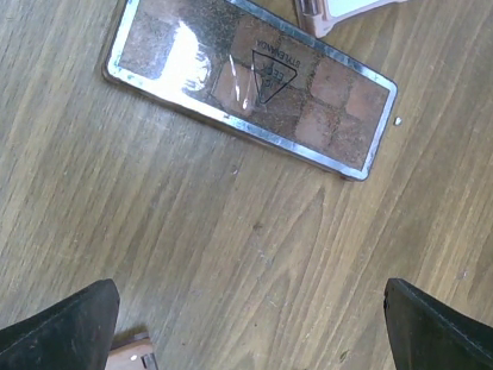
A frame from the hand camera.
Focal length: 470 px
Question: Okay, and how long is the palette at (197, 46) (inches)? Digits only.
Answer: 5.0

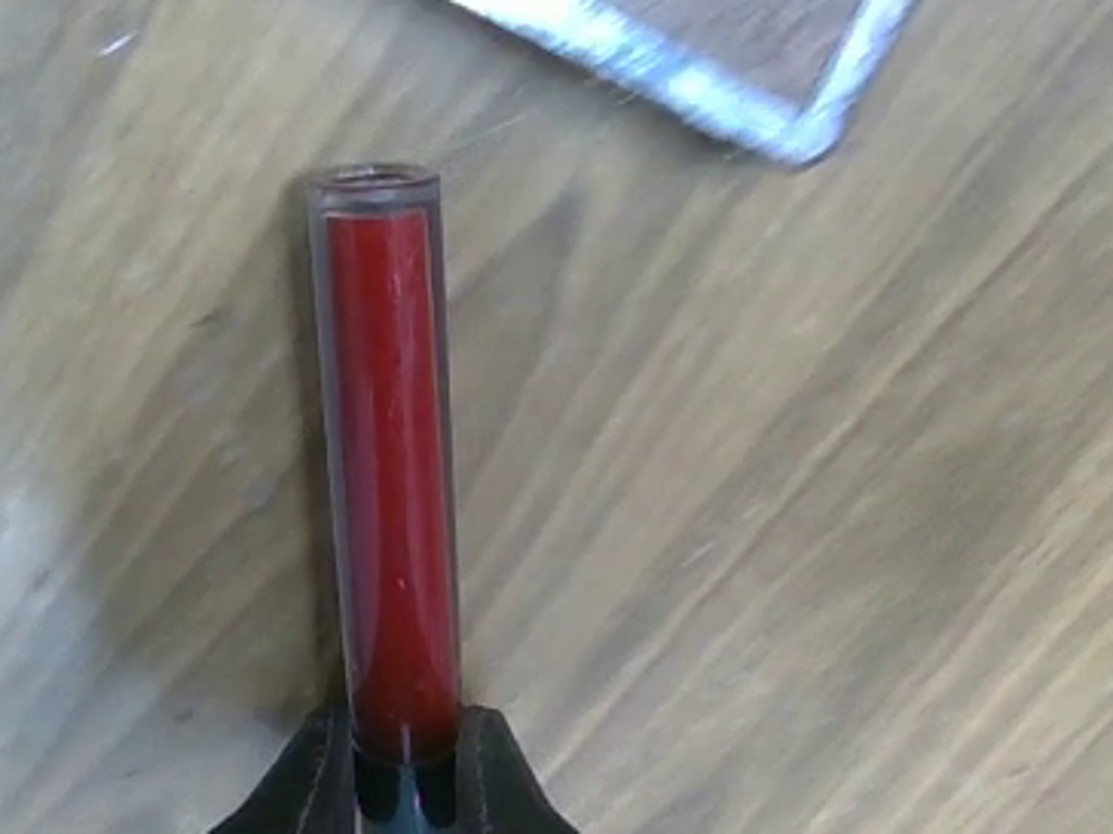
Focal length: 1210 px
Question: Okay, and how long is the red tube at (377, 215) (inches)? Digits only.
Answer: 2.6

